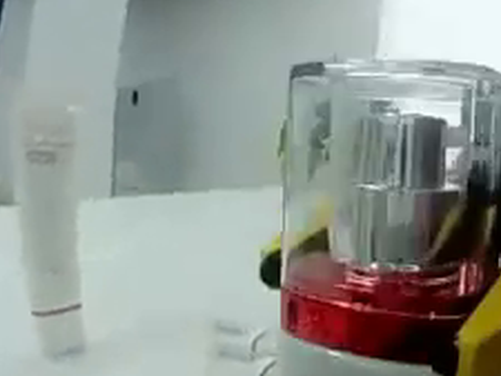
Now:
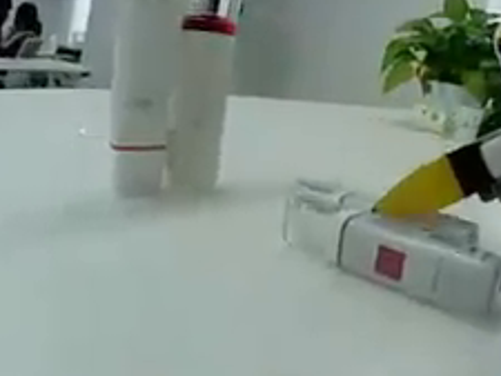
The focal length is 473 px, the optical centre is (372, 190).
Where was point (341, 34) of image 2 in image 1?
[237, 111]
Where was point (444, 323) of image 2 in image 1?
out of view
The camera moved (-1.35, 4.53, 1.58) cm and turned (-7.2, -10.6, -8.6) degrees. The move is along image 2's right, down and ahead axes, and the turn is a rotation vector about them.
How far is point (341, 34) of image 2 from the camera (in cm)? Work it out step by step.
Same point in image 1: (237, 111)
Lens distortion: too large to triangulate
Depth by eye ≈ 308.9 cm
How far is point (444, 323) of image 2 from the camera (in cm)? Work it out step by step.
Same point in image 1: out of view, so can't triangulate
Depth by eye ≈ 20.7 cm
